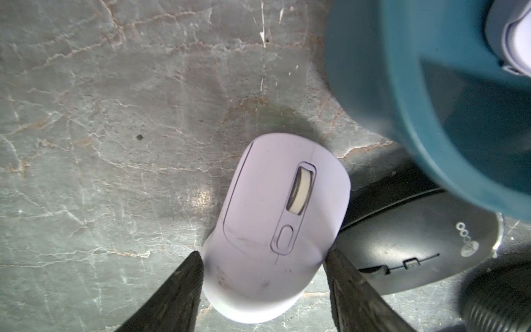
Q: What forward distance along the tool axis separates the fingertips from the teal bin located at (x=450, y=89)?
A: 3.8 cm
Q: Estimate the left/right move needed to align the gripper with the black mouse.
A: right by 7.2 cm
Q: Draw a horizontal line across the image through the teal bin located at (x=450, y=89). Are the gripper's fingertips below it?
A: yes
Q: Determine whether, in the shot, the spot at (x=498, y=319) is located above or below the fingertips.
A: below
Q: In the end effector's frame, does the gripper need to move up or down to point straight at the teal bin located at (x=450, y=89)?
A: up
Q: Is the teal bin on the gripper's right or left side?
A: right
